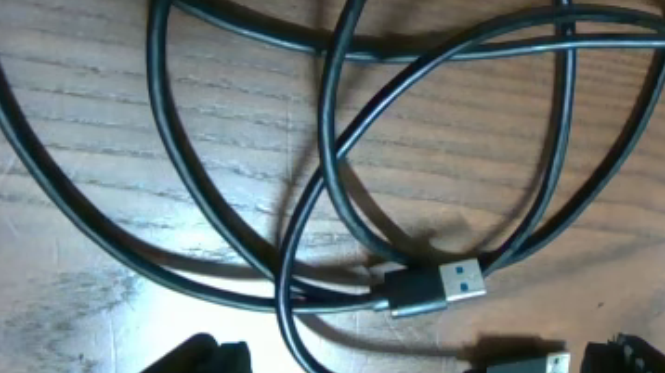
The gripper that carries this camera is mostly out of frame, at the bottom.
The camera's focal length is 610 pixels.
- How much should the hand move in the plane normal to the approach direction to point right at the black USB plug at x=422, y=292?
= right: 0.2 cm, down: 4.6 cm
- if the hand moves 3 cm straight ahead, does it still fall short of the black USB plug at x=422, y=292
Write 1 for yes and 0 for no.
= 1
